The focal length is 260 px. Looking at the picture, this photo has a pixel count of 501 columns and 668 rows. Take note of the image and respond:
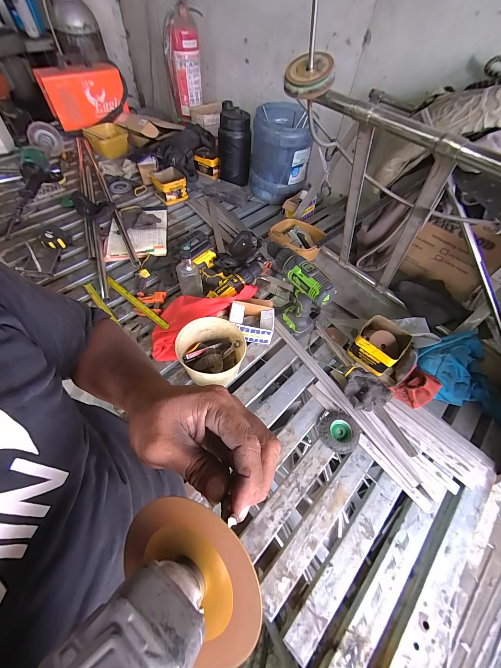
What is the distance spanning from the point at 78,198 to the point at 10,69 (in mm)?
1424

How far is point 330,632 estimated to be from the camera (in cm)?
47.0

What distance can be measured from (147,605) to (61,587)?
166 millimetres

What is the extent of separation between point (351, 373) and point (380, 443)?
179 millimetres

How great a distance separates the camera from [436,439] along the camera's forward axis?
2.079ft

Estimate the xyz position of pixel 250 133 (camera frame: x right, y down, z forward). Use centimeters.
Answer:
(0.1, -78.5, 100.5)

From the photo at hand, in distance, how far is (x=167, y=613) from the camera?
126 mm

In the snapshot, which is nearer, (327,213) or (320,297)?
(320,297)

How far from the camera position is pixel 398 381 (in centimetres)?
69.0

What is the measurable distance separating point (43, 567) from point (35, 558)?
0.01m

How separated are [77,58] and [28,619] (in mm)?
2047

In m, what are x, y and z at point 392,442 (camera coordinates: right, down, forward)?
(0.345, 0.263, 0.624)

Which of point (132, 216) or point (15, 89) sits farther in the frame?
point (15, 89)

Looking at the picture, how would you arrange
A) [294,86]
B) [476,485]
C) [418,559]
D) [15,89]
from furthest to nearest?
[15,89] > [476,485] > [418,559] > [294,86]

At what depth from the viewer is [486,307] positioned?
722mm

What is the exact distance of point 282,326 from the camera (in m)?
0.77

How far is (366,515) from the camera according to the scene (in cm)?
54.5

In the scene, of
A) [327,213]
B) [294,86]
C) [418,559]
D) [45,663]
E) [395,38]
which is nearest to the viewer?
[45,663]

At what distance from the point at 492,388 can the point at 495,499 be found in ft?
2.08

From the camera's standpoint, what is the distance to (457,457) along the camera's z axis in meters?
0.61

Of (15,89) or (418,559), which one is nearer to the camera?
(418,559)

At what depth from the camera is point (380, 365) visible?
68.3 centimetres

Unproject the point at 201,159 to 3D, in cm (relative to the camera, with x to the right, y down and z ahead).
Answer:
(-21.7, -77.4, 113.6)
